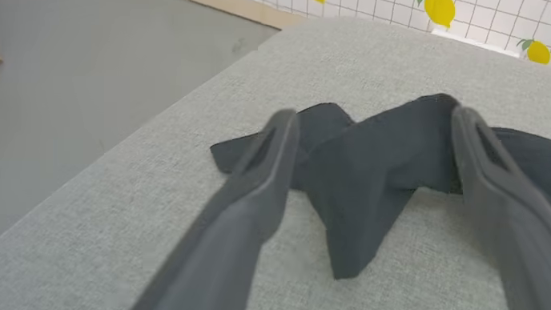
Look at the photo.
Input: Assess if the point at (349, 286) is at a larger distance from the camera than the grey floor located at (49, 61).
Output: No.
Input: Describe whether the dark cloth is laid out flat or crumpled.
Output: The dark cloth is loosely crumpled and bunched up.
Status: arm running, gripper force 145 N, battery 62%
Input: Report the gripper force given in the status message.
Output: The gripper force is 145 N.
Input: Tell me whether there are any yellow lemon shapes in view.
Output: Yes, there are.
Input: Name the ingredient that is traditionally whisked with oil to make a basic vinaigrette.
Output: Vinegar
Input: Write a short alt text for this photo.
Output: A gripper's two grey fingers reach over a dark cloth lying on a light grey surface.
